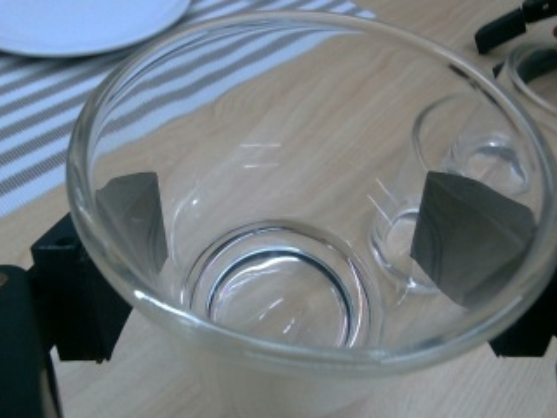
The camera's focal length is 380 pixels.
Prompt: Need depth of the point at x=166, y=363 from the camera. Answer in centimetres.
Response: ~17.6 cm.

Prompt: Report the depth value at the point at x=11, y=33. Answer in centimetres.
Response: ~30.6 cm.

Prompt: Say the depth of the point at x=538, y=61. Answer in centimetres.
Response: ~30.4 cm.

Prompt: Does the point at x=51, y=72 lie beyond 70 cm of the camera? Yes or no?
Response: No.

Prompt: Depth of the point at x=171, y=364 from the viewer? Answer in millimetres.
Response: ~176 mm.

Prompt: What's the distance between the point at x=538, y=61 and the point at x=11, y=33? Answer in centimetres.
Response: ~43.0 cm.

